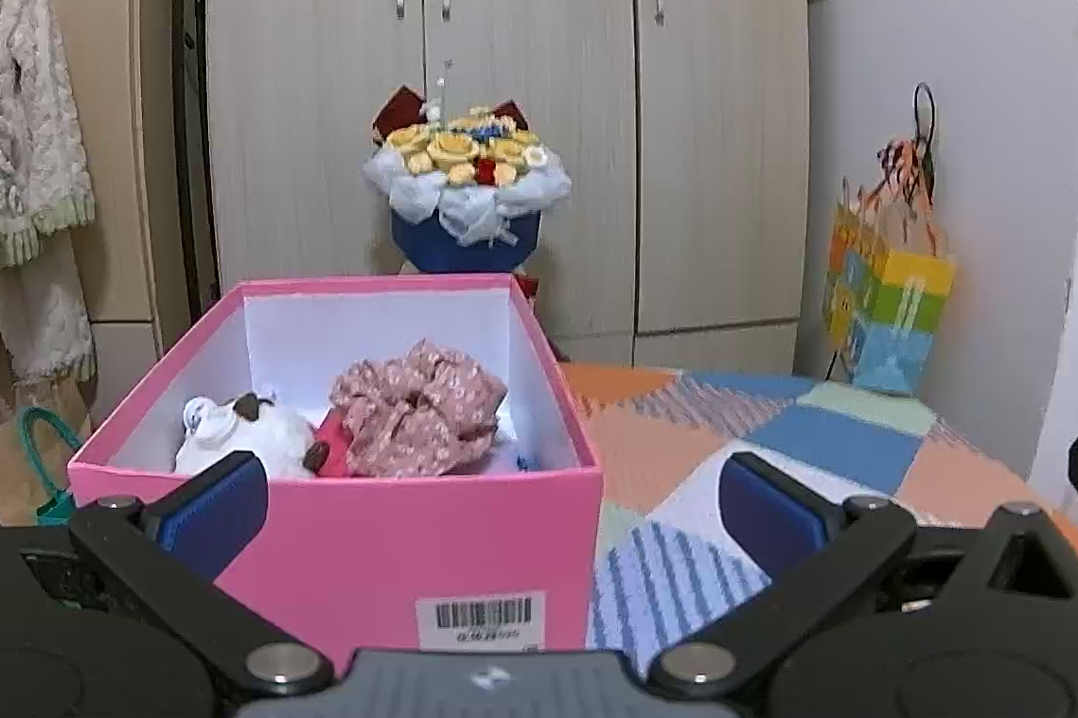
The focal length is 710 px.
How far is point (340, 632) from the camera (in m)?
0.249
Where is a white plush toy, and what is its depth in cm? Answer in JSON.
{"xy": [250, 425], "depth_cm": 33.4}
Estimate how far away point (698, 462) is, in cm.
46.0
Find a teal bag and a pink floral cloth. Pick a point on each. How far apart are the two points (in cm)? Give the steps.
Teal bag: pixel (55, 497), depth ≈ 94.0 cm
Pink floral cloth: pixel (418, 416), depth ≈ 36.6 cm
Gap in the image plane ≈ 70.0 cm
Depth gap = 94.0 - 36.6 = 57.4 cm
Straight-line distance = sqrt(gap in the image plane^2 + depth gap^2) = sqrt(70.0^2 + 57.4^2) = 90.5 cm
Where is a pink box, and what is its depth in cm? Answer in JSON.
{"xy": [349, 561], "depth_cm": 23.9}
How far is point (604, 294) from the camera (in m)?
1.198
